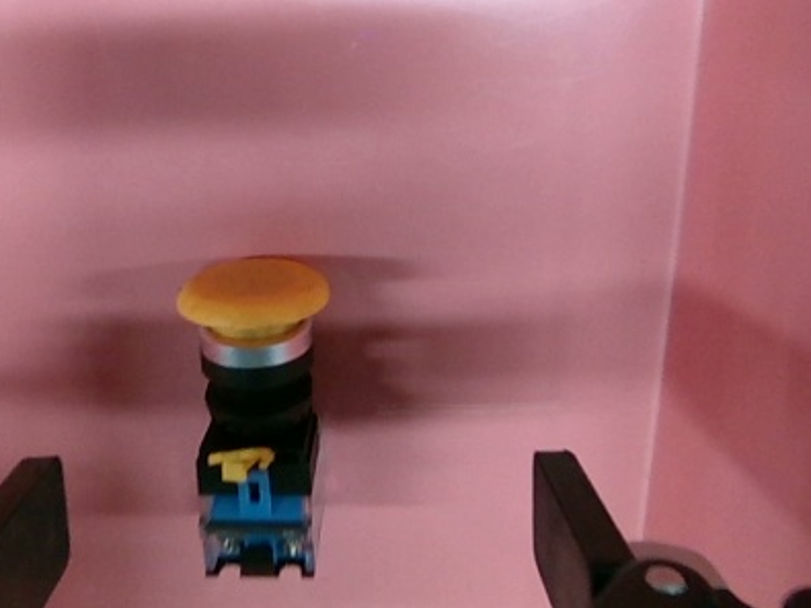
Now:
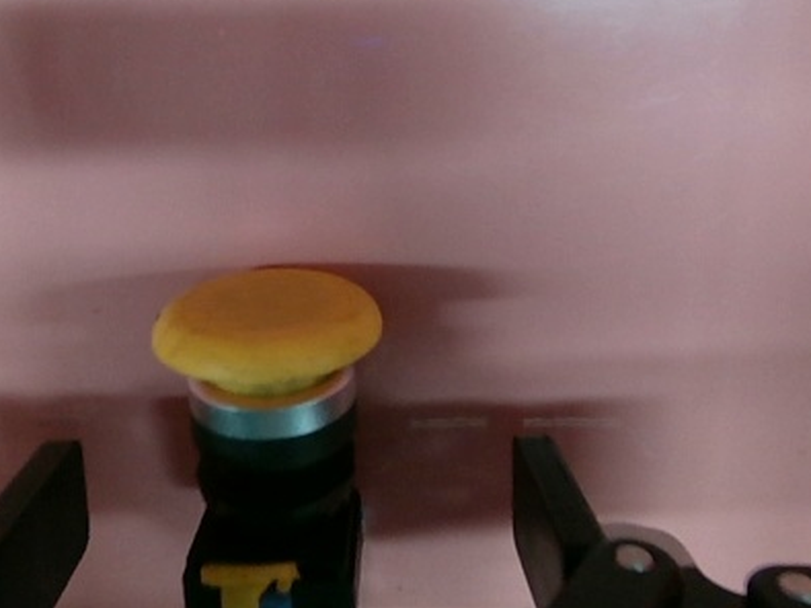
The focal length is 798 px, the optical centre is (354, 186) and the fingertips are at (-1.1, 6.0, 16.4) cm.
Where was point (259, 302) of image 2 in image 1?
[247, 280]
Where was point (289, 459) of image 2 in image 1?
[267, 382]
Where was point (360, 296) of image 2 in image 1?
[315, 275]
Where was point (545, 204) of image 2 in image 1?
[447, 198]
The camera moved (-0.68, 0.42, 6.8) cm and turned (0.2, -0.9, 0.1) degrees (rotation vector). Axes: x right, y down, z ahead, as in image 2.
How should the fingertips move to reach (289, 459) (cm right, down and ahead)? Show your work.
Match in image 1: (267, 382)
Lens distortion: small
Without the rotation = (267, 382) rotated by (-0.2, 0.9, -0.1) degrees = (280, 385)
Disparity in y = 385 − 459 = -74 px
Pixels from centre = 385 − 186 = 199 px
Depth = (focal length × move down − pixels from centre × move ahead) ÷ disparity = (798 × 0.42 − 199 × 6.8) ÷ (-74) = (335.16 − 1353.2) ÷ (-74) = -1018.04 ÷ (-74) = 13.8 cm
Right of the camera = (x − centre x) × depth ÷ focal length = (289 − 354) × 13.8 ÷ 798 = -1.1 cm
Down from the camera = (y − centre y) × depth ÷ focal length = (459 − 186) × 13.8 ÷ 798 = 4.7 cm
Offset = (right, down, depth) − fingertips = (-1.1, 4.7, 13.8) − (-1.1, 6.0, 16.4) = (0.0, -1.3, -2.6) cm
Between the fingers? maybe
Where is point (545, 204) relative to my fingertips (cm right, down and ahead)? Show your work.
Match in image 1: (447, 198)
Lens distortion: small
Without the rotation = (447, 198) rotated by (-0.2, 0.9, -0.1) degrees = (460, 201)
Disparity in x = 460 − 545 = -85 px
Pixels from centre = 460 − 354 = 106 px
Depth = (focal length × move right − pixels from centre × move ahead) ÷ disparity = (798 × (-0.68) − 106 × 6.8) ÷ (-85) = (-542.64 − 720.8) ÷ (-85) = -1263.44 ÷ (-85) = 14.9 cm
Right of the camera = (x − centre x) × depth ÷ focal length = (545 − 354) × 14.9 ÷ 798 = 3.6 cm
Down from the camera = (y − centre y) × depth ÷ focal length = (204 − 186) × 14.9 ÷ 798 = 0.3 cm
Offset = (right, down, depth) − fingertips = (3.6, 0.3, 14.9) − (-1.1, 6.0, 16.4) = (4.7, -5.7, -1.5) cm
Between the fingers? no
